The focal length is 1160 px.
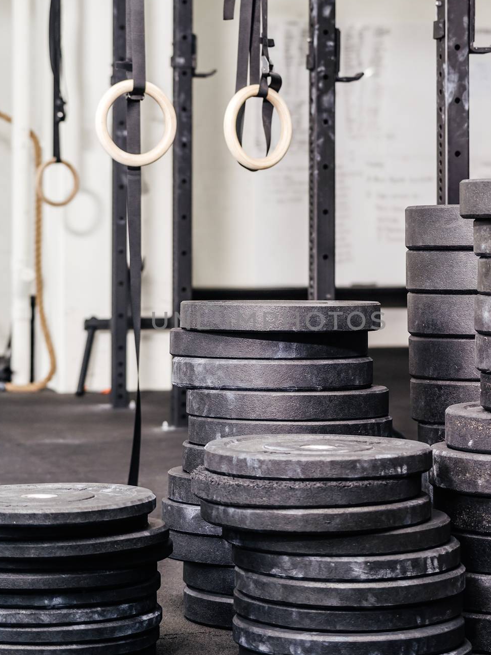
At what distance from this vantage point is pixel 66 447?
5105 millimetres

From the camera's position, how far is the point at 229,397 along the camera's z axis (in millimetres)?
2712

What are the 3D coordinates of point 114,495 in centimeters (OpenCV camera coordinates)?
(-29, 37, 254)

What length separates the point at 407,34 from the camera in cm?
778

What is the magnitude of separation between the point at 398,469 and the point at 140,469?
2425 millimetres

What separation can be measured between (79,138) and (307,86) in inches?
63.9

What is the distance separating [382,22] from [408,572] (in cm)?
608

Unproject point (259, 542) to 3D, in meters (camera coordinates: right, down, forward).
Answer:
(0.03, 0.42, 2.29)

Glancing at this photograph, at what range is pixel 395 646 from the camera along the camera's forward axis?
7.31ft

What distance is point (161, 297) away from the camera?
671 centimetres

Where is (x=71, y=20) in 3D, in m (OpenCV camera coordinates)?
(-1.00, -1.76, 6.69)

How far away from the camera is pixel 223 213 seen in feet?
24.1

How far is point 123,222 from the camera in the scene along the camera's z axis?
20.3ft

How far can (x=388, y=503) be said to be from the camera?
2279 millimetres

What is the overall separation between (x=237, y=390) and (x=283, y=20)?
517 centimetres

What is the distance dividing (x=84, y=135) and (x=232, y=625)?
464 cm

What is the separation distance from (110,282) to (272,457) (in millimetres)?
4544

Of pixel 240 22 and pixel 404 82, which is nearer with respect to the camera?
pixel 240 22

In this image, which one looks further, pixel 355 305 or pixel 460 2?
pixel 460 2

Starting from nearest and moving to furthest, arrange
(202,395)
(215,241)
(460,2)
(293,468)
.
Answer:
(293,468)
(202,395)
(460,2)
(215,241)

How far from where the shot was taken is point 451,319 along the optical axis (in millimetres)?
3065

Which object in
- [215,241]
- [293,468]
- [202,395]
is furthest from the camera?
[215,241]
